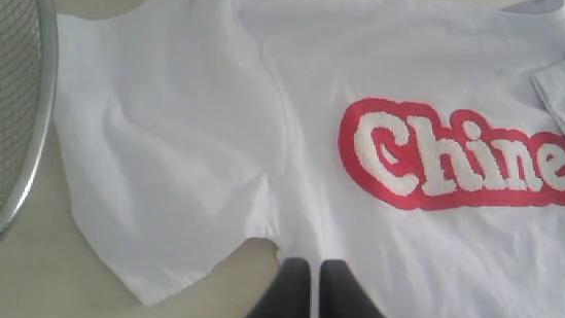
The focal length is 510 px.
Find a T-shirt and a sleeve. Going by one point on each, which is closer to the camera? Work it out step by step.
T-shirt: pixel (460, 150), depth: about 39.3 cm
Sleeve: pixel (168, 115), depth: about 30.6 cm
Comparison: 30.6 < 39.3
Closer: sleeve
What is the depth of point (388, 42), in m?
0.39
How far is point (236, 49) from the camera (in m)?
0.33
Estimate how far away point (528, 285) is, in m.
0.37
